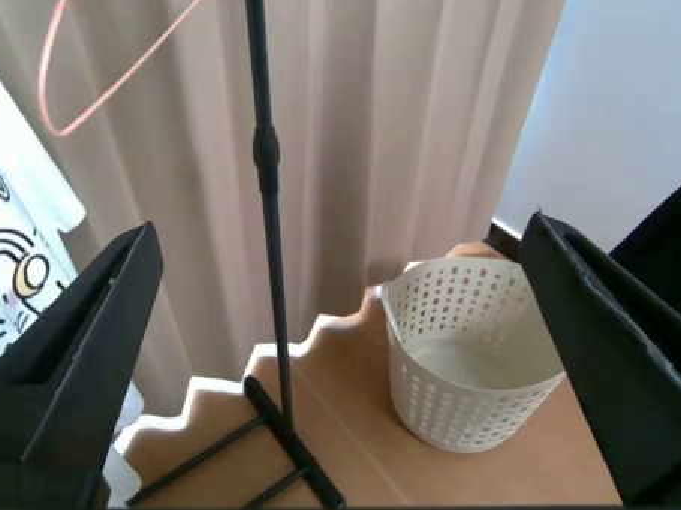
how far point (590, 20) from point (250, 434)
Use millimeters. Leave out the unit.
1288

Work out how far point (425, 452) is from the camera's viewpoint. Use millimeters. Leave out the unit.
1187

Could you estimate how far point (250, 434) is from the camera, in millimeters? Leave out the unit.
1199

I'm trying to figure out if point (291, 210) or point (463, 359) is closer to the camera. Which?
point (291, 210)

